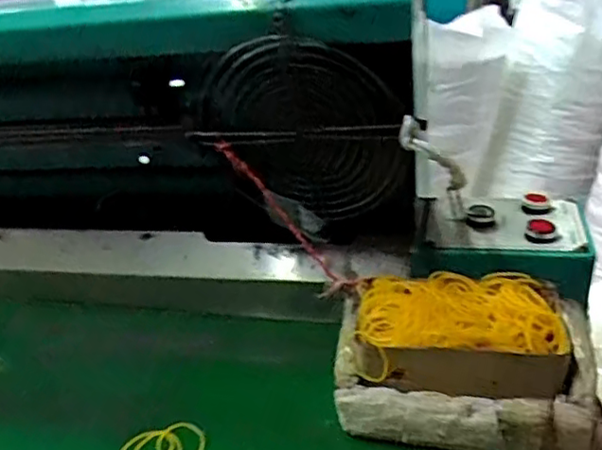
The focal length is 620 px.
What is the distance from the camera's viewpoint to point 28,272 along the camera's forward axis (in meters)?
0.720

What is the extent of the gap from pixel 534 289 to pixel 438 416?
0.467 feet

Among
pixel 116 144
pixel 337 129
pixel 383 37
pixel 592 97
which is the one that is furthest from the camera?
pixel 592 97

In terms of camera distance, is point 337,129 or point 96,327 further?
point 96,327

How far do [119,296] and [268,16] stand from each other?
362 mm

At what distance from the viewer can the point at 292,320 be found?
0.665 m

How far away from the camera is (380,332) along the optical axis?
20.07 inches

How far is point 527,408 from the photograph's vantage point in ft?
1.507

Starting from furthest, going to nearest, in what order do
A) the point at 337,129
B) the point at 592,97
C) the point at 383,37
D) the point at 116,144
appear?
1. the point at 592,97
2. the point at 116,144
3. the point at 337,129
4. the point at 383,37

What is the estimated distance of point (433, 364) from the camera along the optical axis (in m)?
0.490

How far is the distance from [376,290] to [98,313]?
328 millimetres

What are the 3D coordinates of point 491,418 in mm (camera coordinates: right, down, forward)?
(143, 146, 468)

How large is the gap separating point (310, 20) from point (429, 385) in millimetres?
306

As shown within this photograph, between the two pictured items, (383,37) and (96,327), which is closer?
(383,37)

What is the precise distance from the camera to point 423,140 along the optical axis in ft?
1.712

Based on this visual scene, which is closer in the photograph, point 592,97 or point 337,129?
point 337,129

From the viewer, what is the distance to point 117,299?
694mm

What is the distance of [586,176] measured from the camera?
1.646 metres

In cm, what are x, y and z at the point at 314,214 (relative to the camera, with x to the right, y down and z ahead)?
(1.3, -1.0, 59.5)

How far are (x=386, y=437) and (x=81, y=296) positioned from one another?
1.260 feet

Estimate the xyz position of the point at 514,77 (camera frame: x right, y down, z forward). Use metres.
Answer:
(0.600, -0.414, 1.751)

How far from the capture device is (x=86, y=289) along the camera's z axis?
0.701m

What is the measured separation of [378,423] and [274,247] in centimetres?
22.1
